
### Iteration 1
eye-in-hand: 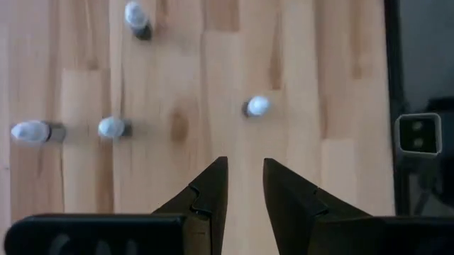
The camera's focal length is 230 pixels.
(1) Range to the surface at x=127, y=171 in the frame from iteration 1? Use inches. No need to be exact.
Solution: 9 in.
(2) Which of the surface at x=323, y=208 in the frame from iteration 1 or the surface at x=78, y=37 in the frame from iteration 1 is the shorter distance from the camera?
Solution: The surface at x=323, y=208 in the frame from iteration 1 is closest.

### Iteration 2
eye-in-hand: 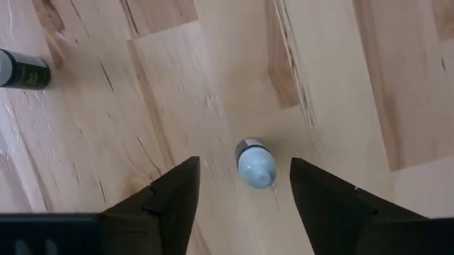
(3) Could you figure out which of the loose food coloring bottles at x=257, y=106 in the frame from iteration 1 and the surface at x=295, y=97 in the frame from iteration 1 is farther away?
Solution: The surface at x=295, y=97 in the frame from iteration 1, by depth.
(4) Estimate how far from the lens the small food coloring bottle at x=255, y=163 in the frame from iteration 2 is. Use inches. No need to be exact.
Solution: It's about 4 in away.

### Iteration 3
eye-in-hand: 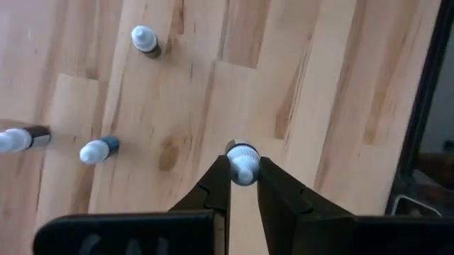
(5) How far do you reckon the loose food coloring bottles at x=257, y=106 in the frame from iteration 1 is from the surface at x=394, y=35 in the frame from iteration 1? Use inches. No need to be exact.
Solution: Estimated: 8 in.

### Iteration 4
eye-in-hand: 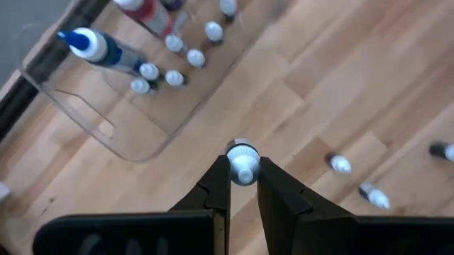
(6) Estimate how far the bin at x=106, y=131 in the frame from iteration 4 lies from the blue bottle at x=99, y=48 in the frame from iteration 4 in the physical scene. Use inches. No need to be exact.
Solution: Approximately 6 in.
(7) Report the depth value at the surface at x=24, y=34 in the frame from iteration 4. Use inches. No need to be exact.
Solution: 12 in.
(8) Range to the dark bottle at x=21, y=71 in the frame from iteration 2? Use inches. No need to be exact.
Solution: Estimated at 5 in.
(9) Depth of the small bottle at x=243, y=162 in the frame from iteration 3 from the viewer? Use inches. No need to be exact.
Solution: Roughly 4 in.
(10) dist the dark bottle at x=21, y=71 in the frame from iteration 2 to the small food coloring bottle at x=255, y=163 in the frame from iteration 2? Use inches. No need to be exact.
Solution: 5 in or so.
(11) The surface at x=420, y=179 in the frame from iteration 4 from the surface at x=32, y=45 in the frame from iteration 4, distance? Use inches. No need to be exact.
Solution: approx 22 in
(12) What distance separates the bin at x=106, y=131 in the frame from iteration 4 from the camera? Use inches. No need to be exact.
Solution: Its depth is about 13 in.
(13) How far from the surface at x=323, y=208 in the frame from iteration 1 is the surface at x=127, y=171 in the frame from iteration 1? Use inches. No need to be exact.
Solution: That's roughly 8 in.
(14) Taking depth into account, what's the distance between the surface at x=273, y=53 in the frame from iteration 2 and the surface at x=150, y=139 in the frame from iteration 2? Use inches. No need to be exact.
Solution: That's roughly 3 in.
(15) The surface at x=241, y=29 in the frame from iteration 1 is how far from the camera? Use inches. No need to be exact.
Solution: Looks like 10 in.
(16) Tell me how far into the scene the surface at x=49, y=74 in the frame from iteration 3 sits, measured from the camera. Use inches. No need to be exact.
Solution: 8 in from the camera.
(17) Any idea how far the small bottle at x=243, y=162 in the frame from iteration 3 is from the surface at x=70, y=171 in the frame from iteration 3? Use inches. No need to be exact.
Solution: Looks like 7 in.
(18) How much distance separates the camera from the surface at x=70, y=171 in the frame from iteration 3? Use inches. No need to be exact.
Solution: The depth is 8 in.
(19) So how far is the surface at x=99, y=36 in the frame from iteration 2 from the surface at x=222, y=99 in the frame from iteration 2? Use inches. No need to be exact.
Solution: My estimate is 3 in.
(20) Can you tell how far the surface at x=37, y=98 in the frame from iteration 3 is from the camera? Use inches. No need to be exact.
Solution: The camera is 8 in from the surface at x=37, y=98 in the frame from iteration 3.
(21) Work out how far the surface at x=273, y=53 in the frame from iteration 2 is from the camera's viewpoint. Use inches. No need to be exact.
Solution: About 5 in from the camera.
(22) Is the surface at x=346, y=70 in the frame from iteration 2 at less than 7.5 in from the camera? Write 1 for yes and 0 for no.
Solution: 1
